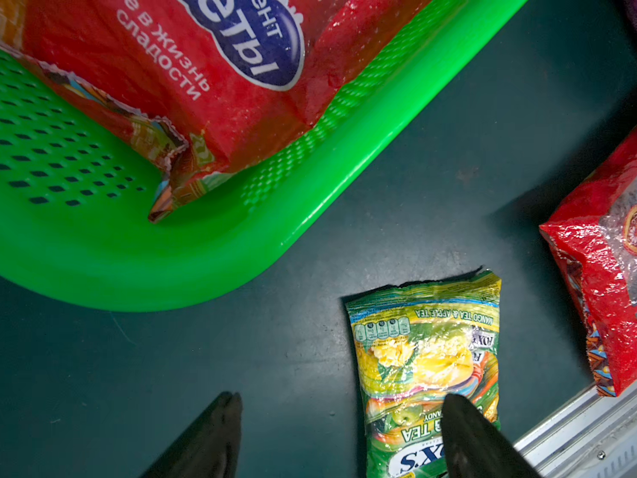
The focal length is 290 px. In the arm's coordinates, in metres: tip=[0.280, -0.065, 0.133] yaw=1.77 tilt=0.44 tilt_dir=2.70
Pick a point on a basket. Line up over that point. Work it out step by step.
Basket: at (202, 266)
Where the gripper would land: (297, 302)
Error right in the picture: about -0.045 m
Error up in the picture: about 0.044 m
Picture right, in the arm's axes = (cos(yaw), sin(yaw)) = (cos(1.77), sin(1.77)) = (-0.198, 0.980)
Picture up, in the arm's axes = (-sin(yaw), cos(yaw)) = (-0.980, -0.198)
Move = error right * picture right + error up * picture up = -0.045 * (-0.198, 0.980) + 0.044 * (-0.980, -0.198) = (-0.034, -0.053) m
New position = tip + move = (0.280, -0.065) + (-0.034, -0.053) = (0.246, -0.118) m
Length of the move = sqrt((-0.034)^2 + (-0.053)^2) = 0.063 m
Lined up before the move (within 0.02 m)? 0.063 >= 0.02, so no
